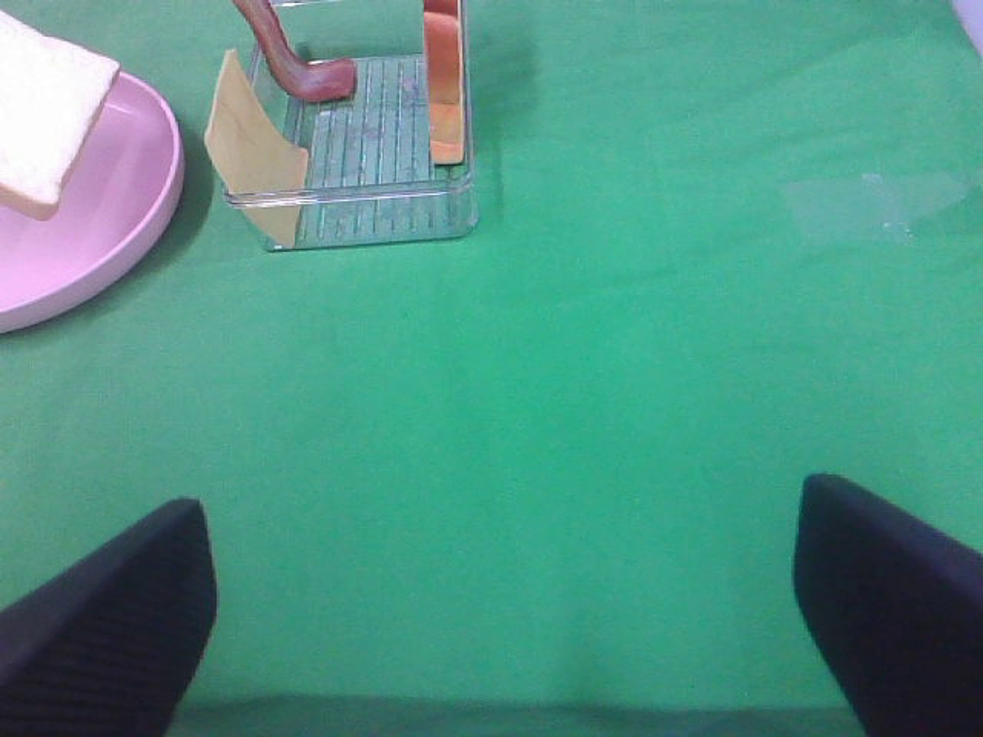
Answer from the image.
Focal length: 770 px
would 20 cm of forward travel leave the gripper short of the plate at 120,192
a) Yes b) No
a) Yes
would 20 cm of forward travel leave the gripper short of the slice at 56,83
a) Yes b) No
a) Yes
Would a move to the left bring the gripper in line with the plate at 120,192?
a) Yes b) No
a) Yes
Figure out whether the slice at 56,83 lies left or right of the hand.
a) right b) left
b) left
